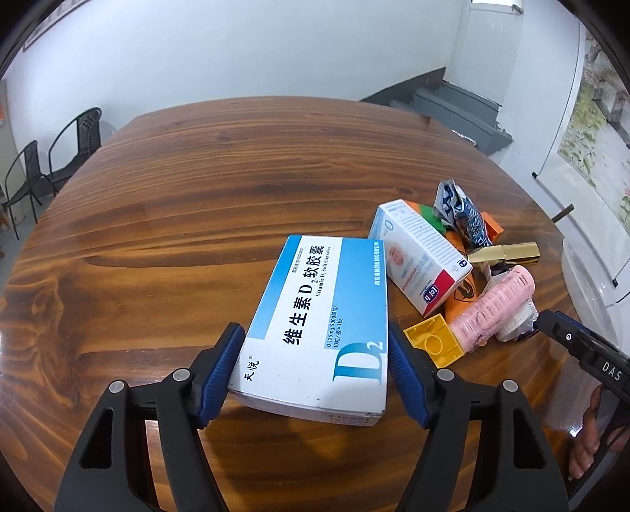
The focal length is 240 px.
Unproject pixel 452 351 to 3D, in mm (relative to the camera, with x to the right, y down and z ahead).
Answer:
(77, 48, 109)

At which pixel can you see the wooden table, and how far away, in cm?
(177,205), 18.7 cm

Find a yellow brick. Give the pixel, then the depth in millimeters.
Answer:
(433, 343), 114 millimeters

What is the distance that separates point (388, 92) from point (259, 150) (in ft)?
6.17

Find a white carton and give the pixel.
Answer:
[421, 256]

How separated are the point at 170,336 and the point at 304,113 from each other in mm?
439

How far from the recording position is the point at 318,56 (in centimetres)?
123.8

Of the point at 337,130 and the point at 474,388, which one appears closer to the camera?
the point at 474,388

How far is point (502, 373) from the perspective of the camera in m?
0.12

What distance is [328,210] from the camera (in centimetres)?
20.1

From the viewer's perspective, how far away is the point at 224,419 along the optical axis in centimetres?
9.3

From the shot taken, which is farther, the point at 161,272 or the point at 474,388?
the point at 161,272

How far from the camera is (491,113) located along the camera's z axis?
3.496 ft

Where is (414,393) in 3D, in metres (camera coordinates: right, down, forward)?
(0.035, 0.044, 0.068)

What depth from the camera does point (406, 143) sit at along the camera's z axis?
1.184 feet

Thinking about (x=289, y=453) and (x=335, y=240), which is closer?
(x=289, y=453)

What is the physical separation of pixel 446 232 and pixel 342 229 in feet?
0.28

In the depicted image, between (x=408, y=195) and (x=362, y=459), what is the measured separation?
238mm

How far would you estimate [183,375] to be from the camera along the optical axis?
68 millimetres

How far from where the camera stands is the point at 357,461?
8.5 centimetres
